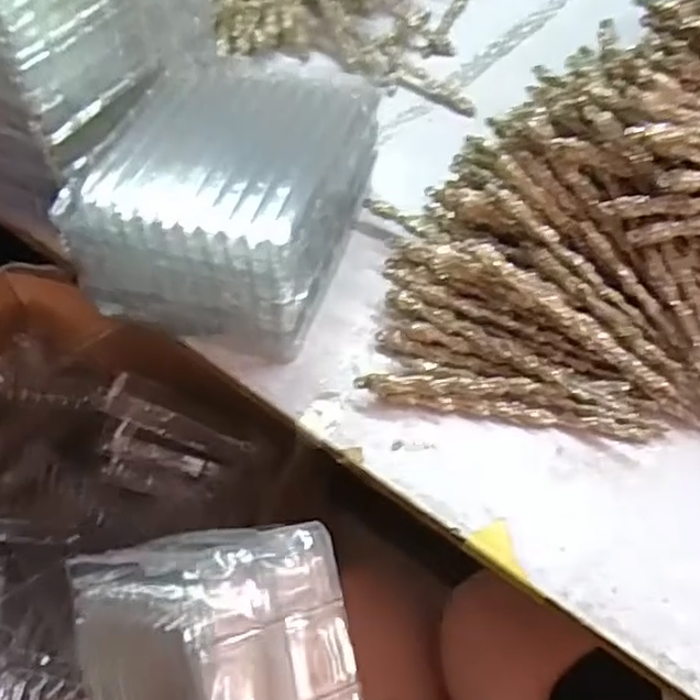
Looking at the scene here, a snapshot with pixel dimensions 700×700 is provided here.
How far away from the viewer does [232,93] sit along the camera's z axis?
0.478 meters

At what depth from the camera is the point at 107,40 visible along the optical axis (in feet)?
1.463

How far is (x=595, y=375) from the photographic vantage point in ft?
1.397

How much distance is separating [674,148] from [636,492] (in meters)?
0.188

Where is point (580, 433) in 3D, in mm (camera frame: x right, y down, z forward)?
(132, 48, 410)

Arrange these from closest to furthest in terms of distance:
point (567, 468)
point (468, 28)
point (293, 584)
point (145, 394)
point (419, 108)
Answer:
point (293, 584) < point (567, 468) < point (419, 108) < point (468, 28) < point (145, 394)

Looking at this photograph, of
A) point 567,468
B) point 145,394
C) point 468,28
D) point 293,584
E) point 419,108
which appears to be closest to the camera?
point 293,584

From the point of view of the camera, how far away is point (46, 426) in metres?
0.715

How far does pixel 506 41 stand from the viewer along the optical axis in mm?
640

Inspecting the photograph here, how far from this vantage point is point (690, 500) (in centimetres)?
39.3

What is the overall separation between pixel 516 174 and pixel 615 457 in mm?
170

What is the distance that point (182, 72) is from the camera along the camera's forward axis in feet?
1.607

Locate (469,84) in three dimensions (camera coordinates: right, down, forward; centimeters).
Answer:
(10.1, -22.5, 60.4)

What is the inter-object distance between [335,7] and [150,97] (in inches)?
9.47

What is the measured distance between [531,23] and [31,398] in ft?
1.969

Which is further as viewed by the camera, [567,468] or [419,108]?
[419,108]

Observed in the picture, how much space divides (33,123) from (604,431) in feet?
1.249

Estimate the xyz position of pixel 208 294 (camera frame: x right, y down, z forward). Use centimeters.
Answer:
(-8.4, -3.3, 42.3)

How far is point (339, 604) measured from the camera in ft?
0.760

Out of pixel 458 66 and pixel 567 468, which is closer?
pixel 567 468

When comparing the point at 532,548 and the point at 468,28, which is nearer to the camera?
the point at 532,548

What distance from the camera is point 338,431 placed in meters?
0.416

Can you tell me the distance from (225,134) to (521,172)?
184 mm
